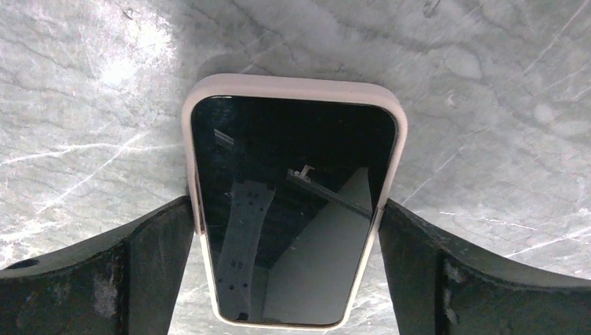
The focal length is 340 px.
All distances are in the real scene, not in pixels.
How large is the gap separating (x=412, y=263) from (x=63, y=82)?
0.427 feet

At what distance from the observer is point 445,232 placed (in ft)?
0.33

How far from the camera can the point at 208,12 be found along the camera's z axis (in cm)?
10.1

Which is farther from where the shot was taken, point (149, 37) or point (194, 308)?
point (194, 308)

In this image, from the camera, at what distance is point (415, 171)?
0.454ft

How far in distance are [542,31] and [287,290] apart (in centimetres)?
15.2

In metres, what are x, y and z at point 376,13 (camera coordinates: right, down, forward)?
(0.024, -0.046, 0.100)

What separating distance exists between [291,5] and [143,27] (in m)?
0.05

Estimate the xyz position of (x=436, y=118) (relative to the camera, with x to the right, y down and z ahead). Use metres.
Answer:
(0.051, -0.018, 0.122)

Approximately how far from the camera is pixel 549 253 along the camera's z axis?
0.561 ft

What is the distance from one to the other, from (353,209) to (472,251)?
0.06 meters

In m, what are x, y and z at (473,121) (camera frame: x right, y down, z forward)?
(0.065, -0.017, 0.123)

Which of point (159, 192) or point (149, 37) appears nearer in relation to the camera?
point (149, 37)

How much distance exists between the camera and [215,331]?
0.23 m

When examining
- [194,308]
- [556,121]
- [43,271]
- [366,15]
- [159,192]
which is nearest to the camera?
[43,271]

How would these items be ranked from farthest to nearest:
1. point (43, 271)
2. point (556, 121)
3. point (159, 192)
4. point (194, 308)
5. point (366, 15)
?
1. point (194, 308)
2. point (159, 192)
3. point (556, 121)
4. point (366, 15)
5. point (43, 271)

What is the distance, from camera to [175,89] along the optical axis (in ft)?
0.39

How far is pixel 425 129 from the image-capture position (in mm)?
125

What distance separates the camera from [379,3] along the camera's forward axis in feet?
0.32

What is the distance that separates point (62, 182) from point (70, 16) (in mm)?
75

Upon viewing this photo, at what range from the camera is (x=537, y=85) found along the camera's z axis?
0.11 metres

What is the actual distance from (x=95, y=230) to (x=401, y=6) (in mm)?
166

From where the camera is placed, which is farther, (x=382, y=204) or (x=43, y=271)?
(x=382, y=204)
